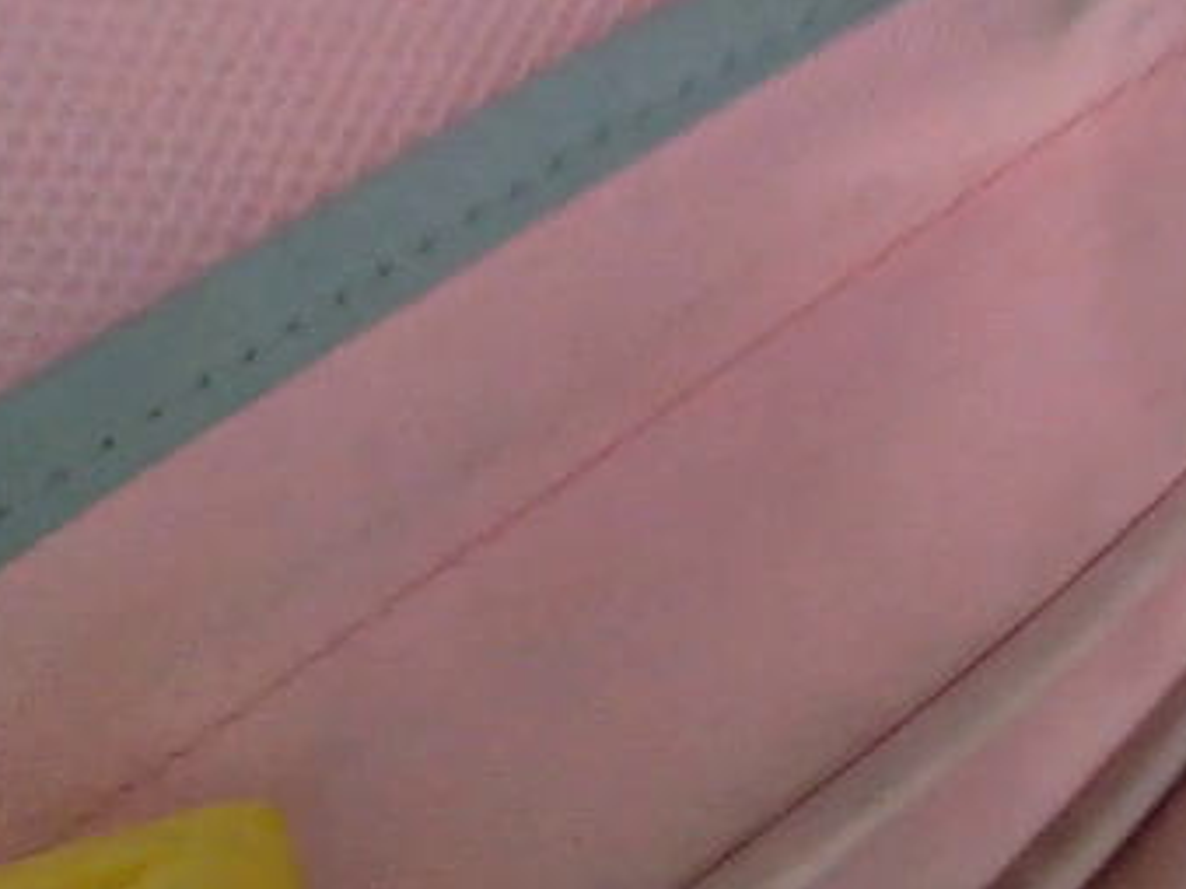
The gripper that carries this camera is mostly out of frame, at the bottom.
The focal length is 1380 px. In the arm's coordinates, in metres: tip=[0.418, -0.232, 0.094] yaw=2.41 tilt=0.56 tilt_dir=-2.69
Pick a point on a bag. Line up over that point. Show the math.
Bag: at (718, 236)
Spot straight below the gripper: (742, 813)
Offset right in the image ≈ -0.002 m
Offset up in the image ≈ 0.046 m
Image right, in the arm's axes = (cos(yaw), sin(yaw)) = (cos(2.41), sin(2.41)) = (-0.744, 0.668)
Image up, in the arm's axes = (-sin(yaw), cos(yaw)) = (-0.668, -0.744)
Move = offset right × image right + offset up × image up = -0.002 × (-0.744, 0.668) + 0.046 × (-0.668, -0.744) = (-0.029, -0.036) m
Target = tip + move = (0.418, -0.232) + (-0.029, -0.036) = (0.389, -0.268) m
Length of the move = √((-0.029)² + (-0.036)²) = 0.046 m
Lined up before the move (within 0.02 m)? 0.046 ≥ 0.02, so no
